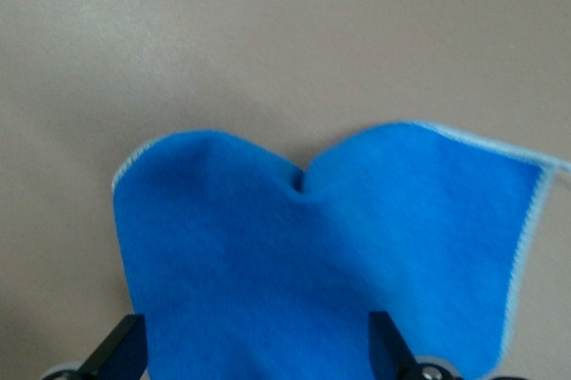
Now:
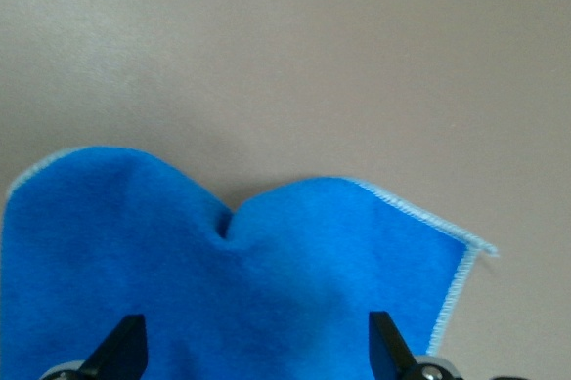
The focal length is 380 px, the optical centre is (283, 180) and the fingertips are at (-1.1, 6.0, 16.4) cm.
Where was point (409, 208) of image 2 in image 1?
[474, 140]
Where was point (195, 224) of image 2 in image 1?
[273, 185]
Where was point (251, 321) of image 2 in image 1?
[337, 265]
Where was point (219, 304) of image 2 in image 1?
[305, 252]
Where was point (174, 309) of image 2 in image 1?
[267, 263]
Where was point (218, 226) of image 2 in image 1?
[294, 183]
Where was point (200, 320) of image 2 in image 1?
[291, 271]
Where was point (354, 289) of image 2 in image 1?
[429, 226]
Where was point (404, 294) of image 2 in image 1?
[480, 224]
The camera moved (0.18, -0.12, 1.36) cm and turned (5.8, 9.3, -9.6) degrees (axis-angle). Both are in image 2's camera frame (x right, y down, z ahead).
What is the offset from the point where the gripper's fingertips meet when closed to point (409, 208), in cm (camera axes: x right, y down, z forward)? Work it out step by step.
Same point in image 1: (474, 140)
Lens distortion: small
Without the rotation = (474, 140) rotated by (-5.8, -9.3, 9.6) degrees = (403, 205)
Parallax in x = 403 - 409 = -6 px, too small to triangulate
Depth ~ 20.6 cm
Right of the camera = (x - centre x) * depth / focal length = (409 - 283) * 20.6 / 380 = 6.8 cm
Down from the camera = (y - centre y) * depth / focal length = (208 - 180) * 20.6 / 380 = 1.5 cm
From the fingertips = (right, down, depth) - fingertips = (6.8, 1.5, 20.6) - (-1.1, 6.0, 16.4) = (7.9, -4.5, 4.2) cm
Between the fingers? no
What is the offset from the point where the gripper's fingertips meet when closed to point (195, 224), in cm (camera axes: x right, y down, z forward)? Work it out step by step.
Same point in image 1: (273, 185)
Lens distortion: small, but the parallax is too slight for a reliable depth
Depth ~ 15.8 cm
Right of the camera = (x - centre x) * depth / focal length = (195 - 283) * 15.8 / 380 = -3.7 cm
Down from the camera = (y - centre y) * depth / focal length = (224 - 180) * 15.8 / 380 = 1.8 cm
From the fingertips = (right, down, depth) - fingertips = (-3.7, 1.8, 15.8) - (-1.1, 6.0, 16.4) = (-2.6, -4.2, -0.6) cm
Between the fingers? no
